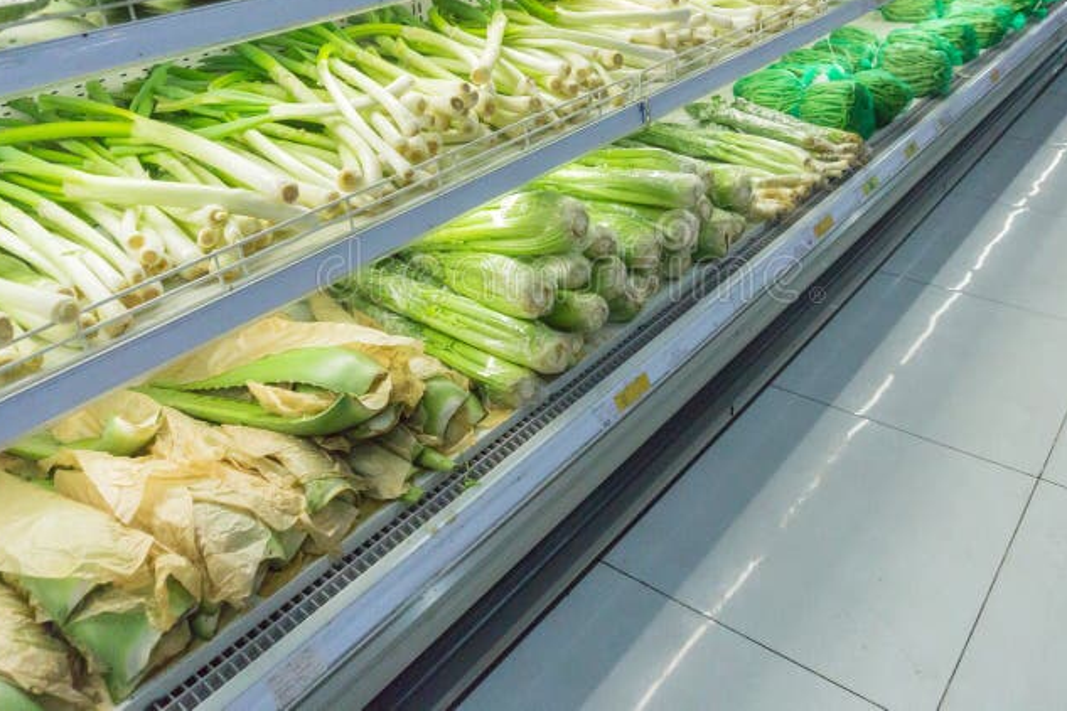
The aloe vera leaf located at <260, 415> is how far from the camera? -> I'd say 1.18 metres.
